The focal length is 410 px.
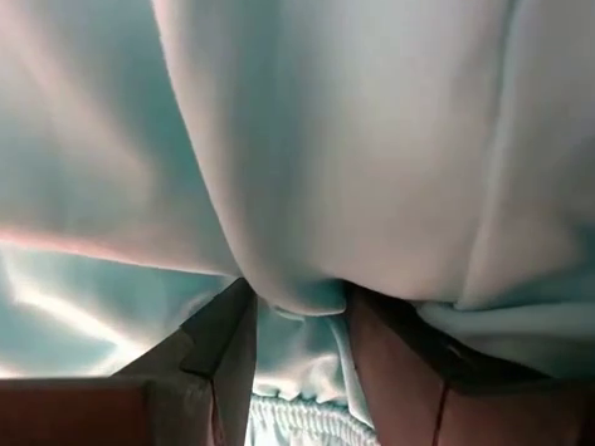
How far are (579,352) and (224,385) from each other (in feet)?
0.227

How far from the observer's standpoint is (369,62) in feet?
0.238

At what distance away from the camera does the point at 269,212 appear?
0.303 feet

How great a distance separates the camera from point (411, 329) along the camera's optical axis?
0.248ft

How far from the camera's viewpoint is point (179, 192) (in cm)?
9.3

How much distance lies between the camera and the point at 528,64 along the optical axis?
66mm

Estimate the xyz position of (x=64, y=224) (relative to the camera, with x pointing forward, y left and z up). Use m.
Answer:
(0.096, 0.058, 0.000)

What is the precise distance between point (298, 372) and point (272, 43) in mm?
80

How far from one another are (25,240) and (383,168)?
90 mm

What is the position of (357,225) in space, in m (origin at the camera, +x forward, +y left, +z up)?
(0.089, -0.013, -0.001)

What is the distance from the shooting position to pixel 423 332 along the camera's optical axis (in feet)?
0.245

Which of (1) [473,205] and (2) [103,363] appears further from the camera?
(2) [103,363]

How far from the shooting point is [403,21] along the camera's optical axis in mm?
67

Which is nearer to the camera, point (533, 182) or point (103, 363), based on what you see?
point (533, 182)

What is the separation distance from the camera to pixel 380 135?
3.10 inches

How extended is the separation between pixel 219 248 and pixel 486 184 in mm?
59

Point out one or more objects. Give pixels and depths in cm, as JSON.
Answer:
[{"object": "gathered hem", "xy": [297, 421], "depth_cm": 11.4}, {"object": "teal garment", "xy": [297, 298], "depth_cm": 10.0}]
